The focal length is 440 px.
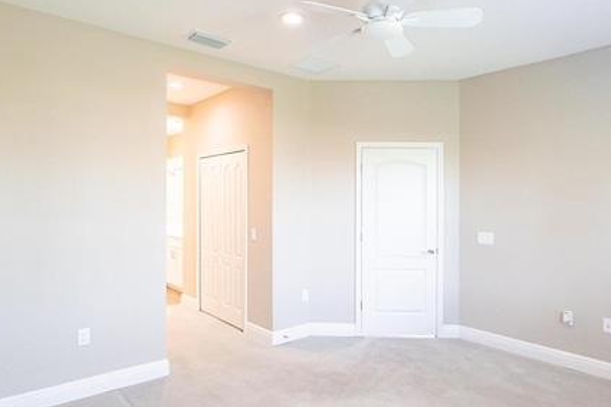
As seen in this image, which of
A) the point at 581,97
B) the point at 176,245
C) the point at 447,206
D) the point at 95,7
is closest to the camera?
the point at 95,7

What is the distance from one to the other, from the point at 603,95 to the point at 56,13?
4182 mm

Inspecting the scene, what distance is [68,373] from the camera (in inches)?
128

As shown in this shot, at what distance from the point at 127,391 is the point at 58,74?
2.35 meters

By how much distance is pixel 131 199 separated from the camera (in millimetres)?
3555

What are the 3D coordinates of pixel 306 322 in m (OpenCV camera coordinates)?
(0.02, 1.27, 4.68)

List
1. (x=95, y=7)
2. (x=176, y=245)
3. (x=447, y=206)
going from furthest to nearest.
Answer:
1. (x=176, y=245)
2. (x=447, y=206)
3. (x=95, y=7)

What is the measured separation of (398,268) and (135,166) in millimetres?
2729

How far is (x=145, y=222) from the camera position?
362 centimetres

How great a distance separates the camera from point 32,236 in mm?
3123

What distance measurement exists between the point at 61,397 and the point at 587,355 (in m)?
4.08

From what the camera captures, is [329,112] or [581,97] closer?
[581,97]

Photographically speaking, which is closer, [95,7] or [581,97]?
[95,7]

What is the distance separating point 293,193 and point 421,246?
57.4 inches

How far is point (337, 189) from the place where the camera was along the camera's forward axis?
4732 millimetres

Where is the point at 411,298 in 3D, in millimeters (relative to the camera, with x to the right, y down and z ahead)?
(1134, 1006, 4605)

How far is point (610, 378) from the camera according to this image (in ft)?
11.1

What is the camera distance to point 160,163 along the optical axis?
3.69 metres

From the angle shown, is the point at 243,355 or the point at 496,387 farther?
the point at 243,355

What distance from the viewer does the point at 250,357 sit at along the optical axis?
4.05 metres

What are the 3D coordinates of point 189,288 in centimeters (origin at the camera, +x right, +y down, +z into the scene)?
(-156, 115, 610)

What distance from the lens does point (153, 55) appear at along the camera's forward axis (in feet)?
12.0

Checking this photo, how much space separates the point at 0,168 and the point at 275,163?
222cm
